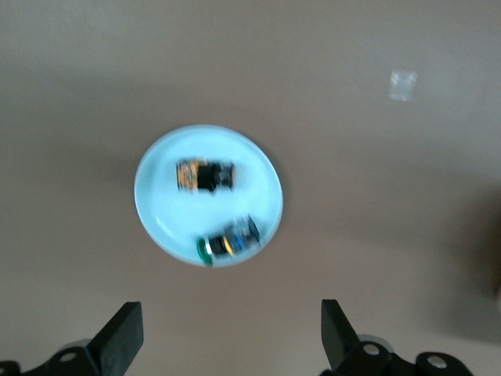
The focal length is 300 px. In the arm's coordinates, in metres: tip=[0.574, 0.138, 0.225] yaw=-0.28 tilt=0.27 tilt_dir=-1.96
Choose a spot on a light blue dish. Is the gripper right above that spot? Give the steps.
Light blue dish: pixel (176, 217)
Where the gripper would land: (250, 175)
Offset right in the picture ≈ -0.099 m
Offset up in the picture ≈ -0.058 m
Picture right, in the arm's axes = (cos(yaw), sin(yaw)) = (cos(-0.28), sin(-0.28)) = (0.961, -0.276)
Picture up, in the arm's axes = (-sin(yaw), cos(yaw)) = (0.276, 0.961)
Move = offset right · picture right + offset up · picture up = -0.099 · (0.961, -0.276) + (-0.058) · (0.276, 0.961) = (-0.111, -0.028) m
Target = tip + move = (0.574, 0.138) + (-0.111, -0.028) = (0.463, 0.110) m
Distance to move = √((-0.111)² + (-0.028)²) = 0.114 m
Lined up (within 0.02 m)? 0.114 ≥ 0.02, so no
